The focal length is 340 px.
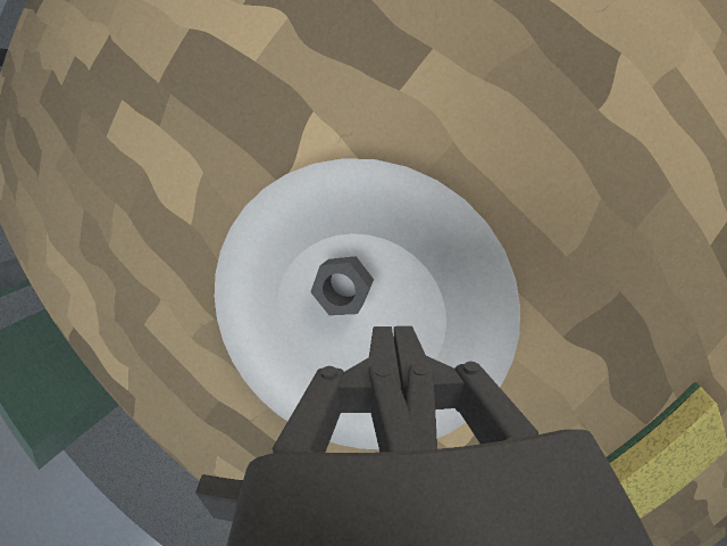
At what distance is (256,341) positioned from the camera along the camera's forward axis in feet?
0.618

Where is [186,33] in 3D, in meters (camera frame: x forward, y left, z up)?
(0.156, 0.113, 0.153)

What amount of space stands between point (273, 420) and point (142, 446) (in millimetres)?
2364

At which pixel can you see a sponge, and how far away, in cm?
(670, 451), 13.0 cm

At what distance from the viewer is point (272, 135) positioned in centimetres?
16.4

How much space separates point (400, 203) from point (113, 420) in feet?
8.662

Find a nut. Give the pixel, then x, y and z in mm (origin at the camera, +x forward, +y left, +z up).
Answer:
[328, 292], at (168, 17, -10)

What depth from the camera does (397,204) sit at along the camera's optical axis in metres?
0.149

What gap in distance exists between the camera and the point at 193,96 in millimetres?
166

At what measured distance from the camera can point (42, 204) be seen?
22.9cm

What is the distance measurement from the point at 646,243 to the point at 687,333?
0.075 meters

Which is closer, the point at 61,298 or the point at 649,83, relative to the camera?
the point at 649,83

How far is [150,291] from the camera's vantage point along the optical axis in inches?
8.41

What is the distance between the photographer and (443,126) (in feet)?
0.477

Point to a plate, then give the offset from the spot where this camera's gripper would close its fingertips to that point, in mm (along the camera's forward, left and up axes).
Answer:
(406, 261), offset (43, -10, 30)

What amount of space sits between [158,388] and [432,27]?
325 millimetres

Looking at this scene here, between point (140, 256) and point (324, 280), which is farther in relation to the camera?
point (140, 256)

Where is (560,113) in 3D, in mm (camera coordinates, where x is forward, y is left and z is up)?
(130, -95, 77)

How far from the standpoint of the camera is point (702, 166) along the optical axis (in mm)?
113
